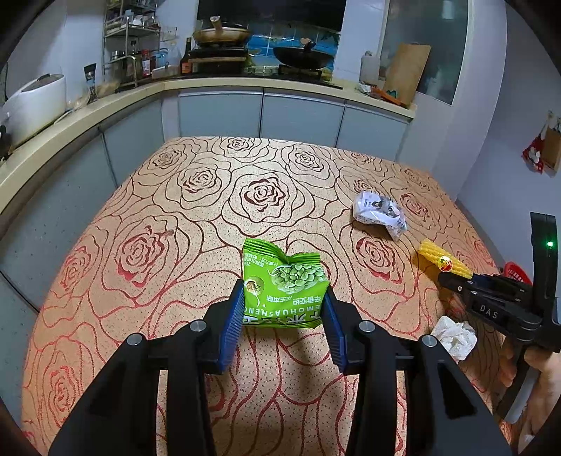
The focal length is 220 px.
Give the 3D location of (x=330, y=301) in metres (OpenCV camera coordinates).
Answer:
(0.024, 0.032, 0.097)

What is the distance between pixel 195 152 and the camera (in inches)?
14.51

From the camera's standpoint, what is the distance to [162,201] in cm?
25.6

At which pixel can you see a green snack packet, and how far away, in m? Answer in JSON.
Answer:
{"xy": [284, 285], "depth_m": 0.111}

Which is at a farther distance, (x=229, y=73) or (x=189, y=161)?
(x=229, y=73)

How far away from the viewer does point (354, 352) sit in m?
0.065

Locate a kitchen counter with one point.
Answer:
(104, 101)

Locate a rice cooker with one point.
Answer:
[35,104]

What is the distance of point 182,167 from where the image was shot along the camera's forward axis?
1.059ft

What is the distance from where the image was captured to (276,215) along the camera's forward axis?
0.852 ft

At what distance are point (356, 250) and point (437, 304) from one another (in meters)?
0.120

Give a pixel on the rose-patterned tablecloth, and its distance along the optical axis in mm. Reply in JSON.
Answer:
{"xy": [196, 210], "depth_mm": 251}

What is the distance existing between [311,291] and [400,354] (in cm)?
5.6

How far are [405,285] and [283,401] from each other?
6.72 inches

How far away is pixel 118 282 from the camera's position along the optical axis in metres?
0.164

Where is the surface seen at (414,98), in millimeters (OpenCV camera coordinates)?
(689, -690, 782)

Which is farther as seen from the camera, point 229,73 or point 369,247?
point 229,73

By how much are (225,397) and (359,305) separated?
139 mm

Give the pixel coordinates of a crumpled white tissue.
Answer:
(453, 336)

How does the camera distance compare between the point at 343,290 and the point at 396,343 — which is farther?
the point at 343,290

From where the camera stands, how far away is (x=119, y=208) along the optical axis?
237 mm

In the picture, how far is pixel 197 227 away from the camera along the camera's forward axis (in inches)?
9.07
